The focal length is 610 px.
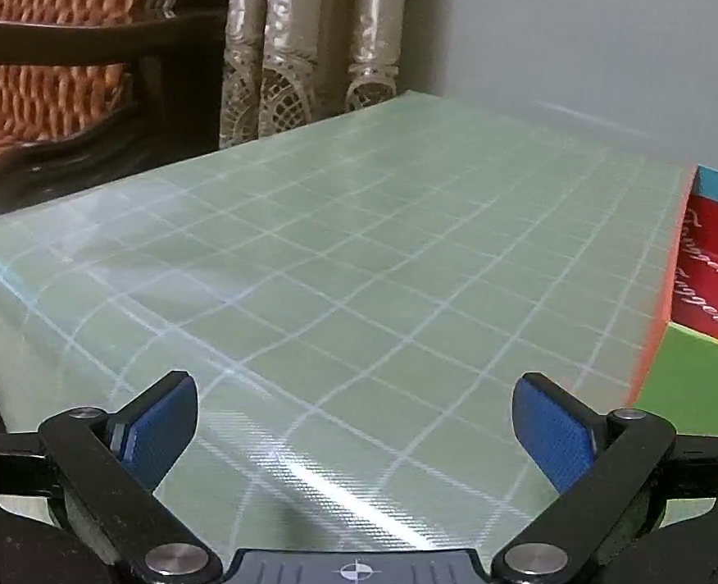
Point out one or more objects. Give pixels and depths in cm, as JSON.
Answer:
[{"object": "green gridded table", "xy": [358, 225], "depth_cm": 35.8}]

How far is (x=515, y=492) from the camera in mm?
190

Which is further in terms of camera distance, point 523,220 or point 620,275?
point 523,220

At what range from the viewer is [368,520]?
180 mm

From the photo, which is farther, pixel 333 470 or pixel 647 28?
pixel 647 28

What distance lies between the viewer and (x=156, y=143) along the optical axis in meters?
0.778

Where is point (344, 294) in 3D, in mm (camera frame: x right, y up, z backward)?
(-7, -1, -291)

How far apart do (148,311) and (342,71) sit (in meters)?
0.543

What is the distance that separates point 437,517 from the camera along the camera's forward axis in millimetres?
179

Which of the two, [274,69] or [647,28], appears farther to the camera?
[274,69]

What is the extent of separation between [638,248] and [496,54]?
0.399m

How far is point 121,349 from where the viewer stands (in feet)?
0.775

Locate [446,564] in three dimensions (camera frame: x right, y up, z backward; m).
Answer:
(0.010, -0.031, -0.064)

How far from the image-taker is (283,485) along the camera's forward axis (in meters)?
0.191

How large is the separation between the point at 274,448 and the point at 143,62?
69.9 cm

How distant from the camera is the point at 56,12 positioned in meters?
0.839

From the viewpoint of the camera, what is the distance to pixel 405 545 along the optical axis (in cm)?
17.3

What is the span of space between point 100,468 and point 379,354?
0.580 ft
